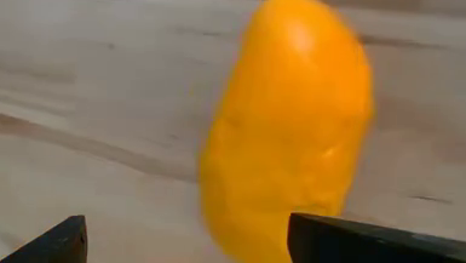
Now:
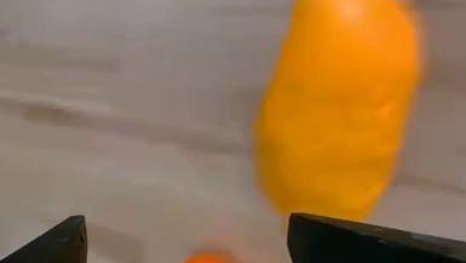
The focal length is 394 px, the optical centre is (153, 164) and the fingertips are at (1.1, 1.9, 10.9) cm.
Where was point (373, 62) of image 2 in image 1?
[320, 101]
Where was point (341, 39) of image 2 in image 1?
[288, 74]
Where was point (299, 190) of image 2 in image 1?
[241, 226]
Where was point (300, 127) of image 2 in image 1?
[242, 164]
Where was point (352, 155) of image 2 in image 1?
[295, 196]
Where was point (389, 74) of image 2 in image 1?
[335, 114]
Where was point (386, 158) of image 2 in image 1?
[330, 200]
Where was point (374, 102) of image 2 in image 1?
[321, 141]
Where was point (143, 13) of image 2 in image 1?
[98, 25]
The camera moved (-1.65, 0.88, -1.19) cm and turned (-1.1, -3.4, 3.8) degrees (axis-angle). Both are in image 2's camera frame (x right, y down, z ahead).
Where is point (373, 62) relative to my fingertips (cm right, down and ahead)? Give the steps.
Same point in image 1: (320, 101)
Lens distortion: small
Corrected for the turn = (320, 101) rotated by (1.1, 3.4, -3.8) degrees = (344, 79)
Disparity in x = 344 - 373 = -29 px
Pixels from centre = 344 - 153 = 191 px
Depth = (focal length · move right - pixels from centre · move ahead) / disparity = (394 · (-1.65) - 191 · (-1.19)) / (-29) = (-650.1 - (-227.29)) / (-29) = -422.81 / (-29) = 14.6 cm
Right of the camera = (x - centre x) · depth / focal length = (373 - 153) · 14.6 / 394 = 8.2 cm
Down from the camera = (y - centre y) · depth / focal length = (62 - 164) · 14.6 / 394 = -3.8 cm
Offset = (right, down, depth) - fingertips = (8.2, -3.8, 14.6) - (1.1, 1.9, 10.9) = (7.1, -5.7, 3.7) cm
Would closing now pinch that exact spot? no
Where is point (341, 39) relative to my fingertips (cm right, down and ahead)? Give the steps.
Same point in image 1: (288, 74)
Lens distortion: small
Corrected for the turn = (288, 74) rotated by (1.1, 3.4, -3.8) degrees = (309, 54)
Disparity in x = 309 - 341 = -32 px
Pixels from centre = 309 - 153 = 156 px
Depth = (focal length · move right - pixels from centre · move ahead) / disparity = (394 · (-1.65) - 156 · (-1.19)) / (-32) = (-650.1 - (-185.64)) / (-32) = -464.46 / (-32) = 14.5 cm
Right of the camera = (x - centre x) · depth / focal length = (341 - 153) · 14.5 / 394 = 6.9 cm
Down from the camera = (y - centre y) · depth / focal length = (39 - 164) · 14.5 / 394 = -4.6 cm
Offset = (right, down, depth) - fingertips = (6.9, -4.6, 14.5) - (1.1, 1.9, 10.9) = (5.8, -6.5, 3.6) cm
Would closing now pinch that exact spot? no
